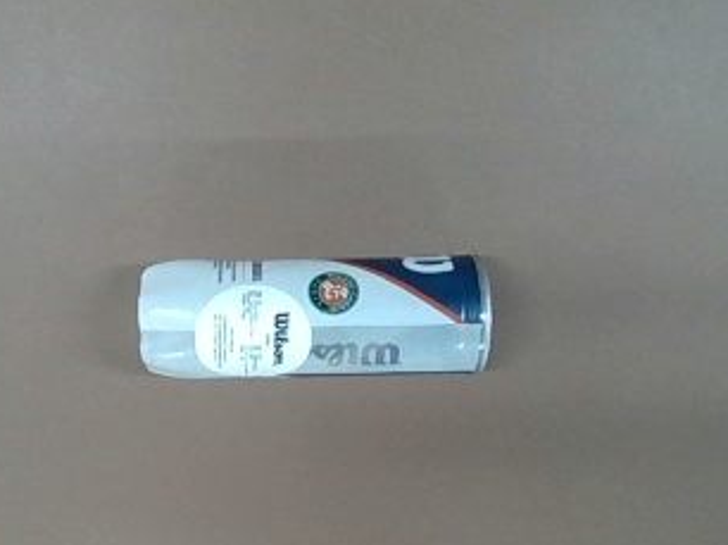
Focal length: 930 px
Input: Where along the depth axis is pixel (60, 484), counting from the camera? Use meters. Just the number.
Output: 0.62
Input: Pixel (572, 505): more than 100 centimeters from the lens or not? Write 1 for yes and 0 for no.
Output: 0
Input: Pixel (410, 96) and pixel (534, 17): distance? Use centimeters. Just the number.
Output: 9
